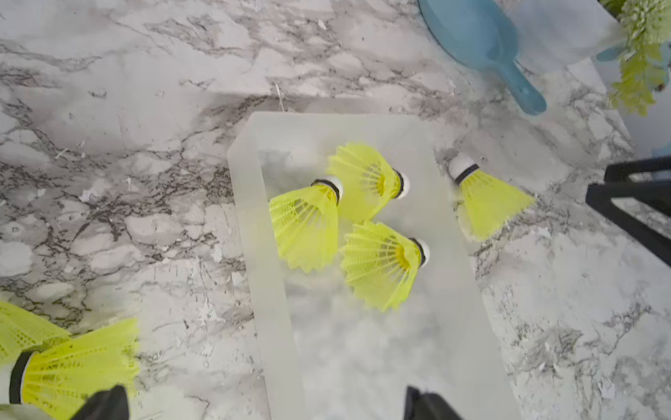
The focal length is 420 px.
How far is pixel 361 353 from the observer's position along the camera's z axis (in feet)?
1.161

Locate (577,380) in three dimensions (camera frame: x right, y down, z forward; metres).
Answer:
(0.228, 0.152, 0.476)

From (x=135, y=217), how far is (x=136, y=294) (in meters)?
0.051

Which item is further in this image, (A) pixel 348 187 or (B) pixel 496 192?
(B) pixel 496 192

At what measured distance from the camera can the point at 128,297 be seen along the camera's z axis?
0.884 feet

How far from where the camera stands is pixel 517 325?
0.457m

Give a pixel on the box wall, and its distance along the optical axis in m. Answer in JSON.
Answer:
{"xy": [274, 339], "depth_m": 0.288}

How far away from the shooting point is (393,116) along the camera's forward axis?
36.9cm

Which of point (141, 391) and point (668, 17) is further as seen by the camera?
point (668, 17)

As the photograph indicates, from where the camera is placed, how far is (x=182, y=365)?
27.8cm

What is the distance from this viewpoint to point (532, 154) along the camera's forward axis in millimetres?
564

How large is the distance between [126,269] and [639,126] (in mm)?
807

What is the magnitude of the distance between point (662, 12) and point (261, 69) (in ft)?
1.441

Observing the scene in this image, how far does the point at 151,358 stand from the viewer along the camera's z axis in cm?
26.8

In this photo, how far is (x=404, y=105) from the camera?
0.473m

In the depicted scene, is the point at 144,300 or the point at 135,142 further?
the point at 135,142

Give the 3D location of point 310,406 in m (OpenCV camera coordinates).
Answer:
(-0.021, 0.131, 0.319)

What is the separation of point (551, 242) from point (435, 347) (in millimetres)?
215
